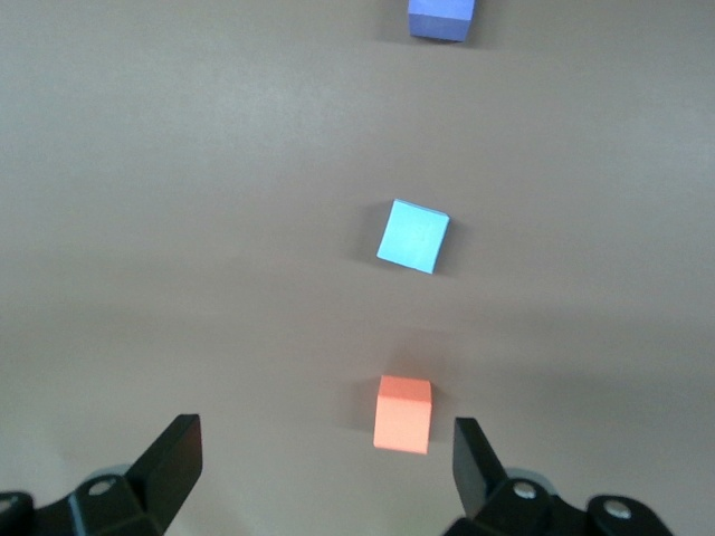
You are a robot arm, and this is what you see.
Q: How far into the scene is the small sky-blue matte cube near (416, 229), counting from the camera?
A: 17.9 inches
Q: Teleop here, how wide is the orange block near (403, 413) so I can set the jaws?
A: 2.3 inches
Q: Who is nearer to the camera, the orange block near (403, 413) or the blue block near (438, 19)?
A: the blue block
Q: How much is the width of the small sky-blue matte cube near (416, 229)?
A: 2.3 inches
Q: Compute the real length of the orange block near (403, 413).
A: 3.3 inches
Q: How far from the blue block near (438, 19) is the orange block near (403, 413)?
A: 16.2 inches
